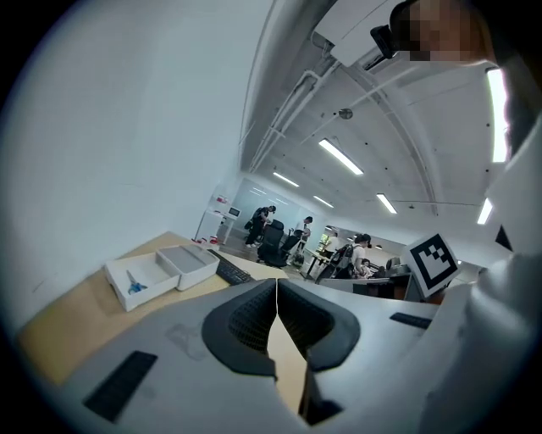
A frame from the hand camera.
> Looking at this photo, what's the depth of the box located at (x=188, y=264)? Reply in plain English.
The box located at (x=188, y=264) appears at a camera distance of 0.45 meters.
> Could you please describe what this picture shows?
A wide-angle view from a gripper over a desk with white trays and a keyboard, with several people and office chairs in the room behind.
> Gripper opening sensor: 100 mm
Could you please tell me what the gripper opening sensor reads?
It reads 100 mm.
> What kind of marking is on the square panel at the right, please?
A black-and-white, blocky square marker pattern.
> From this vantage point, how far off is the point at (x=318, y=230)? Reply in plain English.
The picture puts the point at (x=318, y=230) at a depth of 5.61 meters.
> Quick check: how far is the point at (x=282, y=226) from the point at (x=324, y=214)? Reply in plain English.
The actual distance between the point at (x=282, y=226) and the point at (x=324, y=214) is close to 3.66 meters.
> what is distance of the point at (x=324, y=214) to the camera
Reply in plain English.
The distance between the lens and the point at (x=324, y=214) is 5.65 meters.
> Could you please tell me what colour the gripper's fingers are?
The gripper's fingers are black.
